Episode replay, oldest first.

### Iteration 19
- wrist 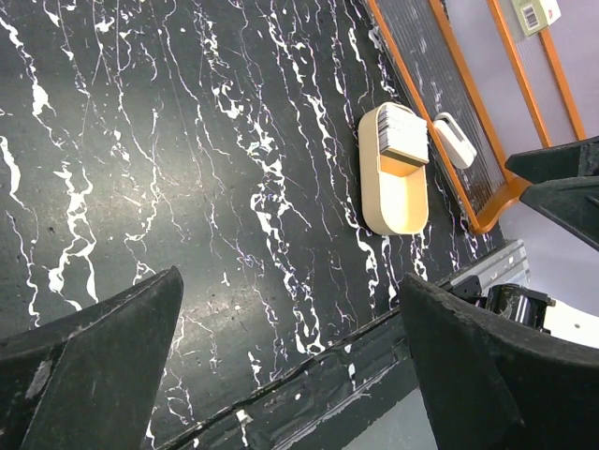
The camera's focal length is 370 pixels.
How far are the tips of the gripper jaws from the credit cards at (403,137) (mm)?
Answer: 417 mm

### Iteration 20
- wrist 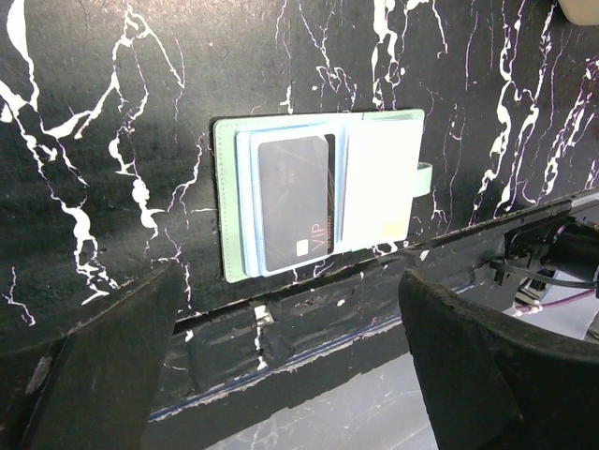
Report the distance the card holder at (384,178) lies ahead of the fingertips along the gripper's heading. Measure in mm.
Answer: 114 mm
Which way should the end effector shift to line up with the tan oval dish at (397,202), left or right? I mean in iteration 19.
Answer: right
